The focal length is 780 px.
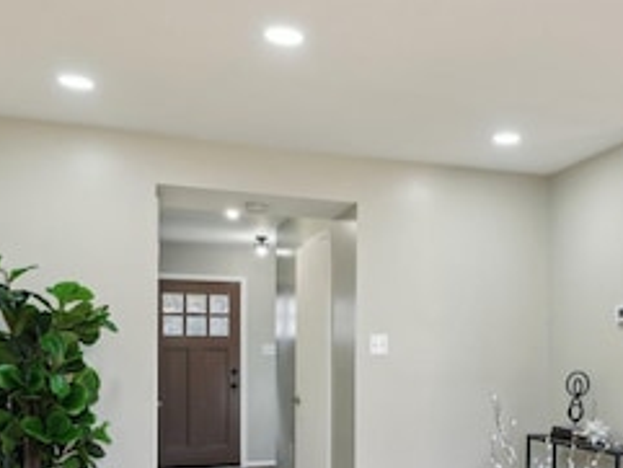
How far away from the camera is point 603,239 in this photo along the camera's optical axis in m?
4.52

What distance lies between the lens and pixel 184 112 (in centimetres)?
425

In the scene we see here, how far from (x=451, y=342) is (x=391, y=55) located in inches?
84.8

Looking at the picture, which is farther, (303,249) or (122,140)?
(303,249)

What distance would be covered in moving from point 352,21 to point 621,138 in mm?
2006

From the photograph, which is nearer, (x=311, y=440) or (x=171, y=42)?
(x=171, y=42)

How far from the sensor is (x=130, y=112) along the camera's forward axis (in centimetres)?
430

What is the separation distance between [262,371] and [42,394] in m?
5.08

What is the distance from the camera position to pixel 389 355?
4782mm

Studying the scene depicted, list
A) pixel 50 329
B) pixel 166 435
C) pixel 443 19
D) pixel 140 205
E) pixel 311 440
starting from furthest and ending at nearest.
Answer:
pixel 166 435 → pixel 311 440 → pixel 140 205 → pixel 50 329 → pixel 443 19

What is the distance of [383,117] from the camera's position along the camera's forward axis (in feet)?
13.6

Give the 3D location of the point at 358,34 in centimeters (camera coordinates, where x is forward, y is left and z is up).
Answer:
(317, -20, 74)

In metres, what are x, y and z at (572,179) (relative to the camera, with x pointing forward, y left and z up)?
(4.92, -1.68, 0.35)

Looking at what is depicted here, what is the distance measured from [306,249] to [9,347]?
2702 millimetres

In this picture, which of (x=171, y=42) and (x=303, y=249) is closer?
(x=171, y=42)

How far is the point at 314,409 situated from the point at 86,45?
121 inches

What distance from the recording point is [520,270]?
5060mm

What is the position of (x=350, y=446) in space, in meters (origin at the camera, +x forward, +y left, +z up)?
(4.80, -0.24, -1.33)

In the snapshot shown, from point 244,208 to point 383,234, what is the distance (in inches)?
37.2

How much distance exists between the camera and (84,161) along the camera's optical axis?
180 inches

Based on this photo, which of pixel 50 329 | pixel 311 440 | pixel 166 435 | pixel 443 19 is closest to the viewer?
pixel 443 19

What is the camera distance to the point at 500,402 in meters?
4.89

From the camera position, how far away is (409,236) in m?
4.92
